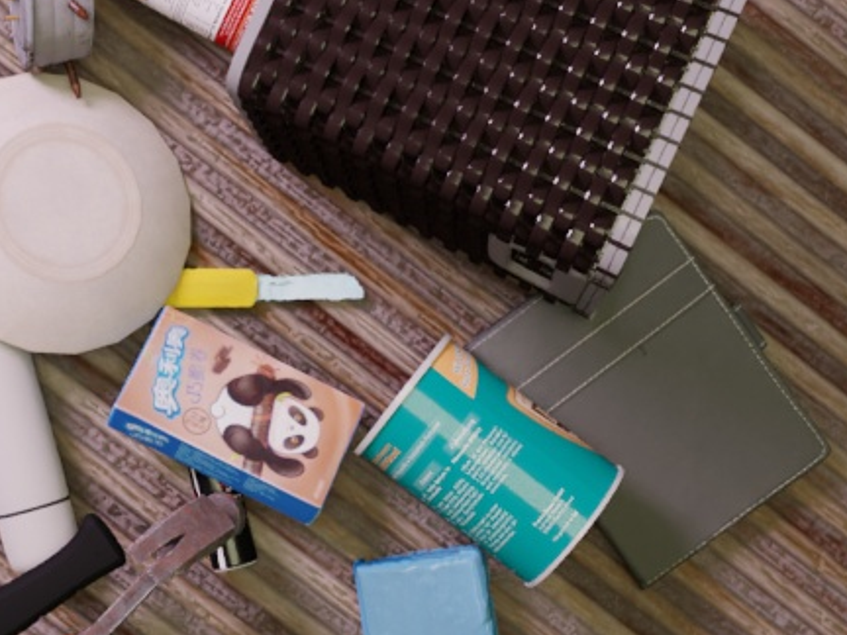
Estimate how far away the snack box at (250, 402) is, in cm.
118.8
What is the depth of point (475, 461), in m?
1.123
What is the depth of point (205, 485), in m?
1.194
